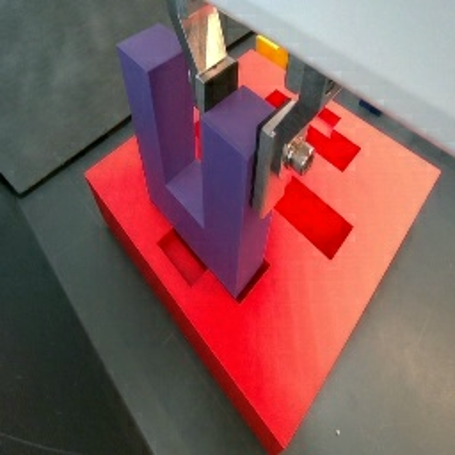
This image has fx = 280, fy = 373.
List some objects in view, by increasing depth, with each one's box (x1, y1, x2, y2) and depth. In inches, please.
1. black mat: [0, 185, 144, 455], 6.3 in
2. red board with slots: [87, 52, 439, 453], 9.4 in
3. black mat: [0, 0, 167, 192], 12.8 in
4. yellow block: [256, 36, 288, 69], 15.4 in

